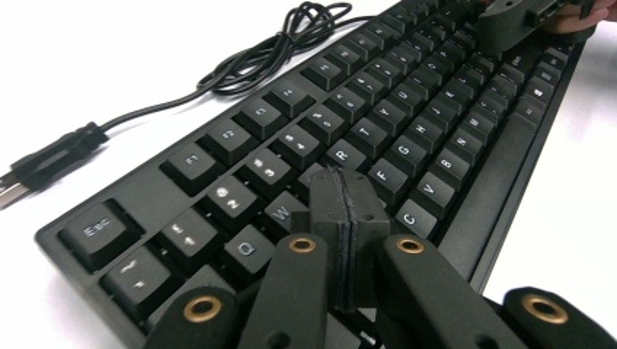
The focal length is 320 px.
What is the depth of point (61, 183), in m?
0.13
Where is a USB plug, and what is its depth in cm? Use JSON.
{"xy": [41, 166], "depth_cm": 12.3}
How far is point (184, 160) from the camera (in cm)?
12.0
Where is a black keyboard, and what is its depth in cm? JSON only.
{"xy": [416, 112], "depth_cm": 16.5}
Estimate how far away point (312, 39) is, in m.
0.21
